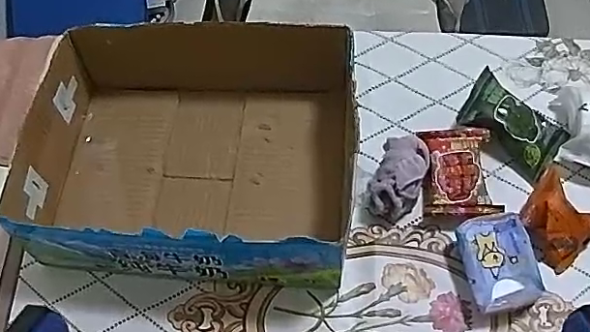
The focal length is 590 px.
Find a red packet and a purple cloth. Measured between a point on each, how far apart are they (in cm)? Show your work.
Red packet: at (456, 172), depth: about 63.0 cm
Purple cloth: at (396, 177), depth: about 62.1 cm
Gap across the image: about 6.8 cm
Depth gap = 63.0 - 62.1 = 0.9 cm
Straight-line distance = sqrt(gap across the image^2 + depth gap^2) = sqrt(6.8^2 + 0.9^2) = 6.9 cm
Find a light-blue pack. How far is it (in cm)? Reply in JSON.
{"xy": [495, 263], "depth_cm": 57.4}
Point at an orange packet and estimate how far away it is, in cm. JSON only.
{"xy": [566, 219], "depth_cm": 57.5}
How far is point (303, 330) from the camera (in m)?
0.559
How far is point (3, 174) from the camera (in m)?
0.672
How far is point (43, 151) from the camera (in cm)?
61.0
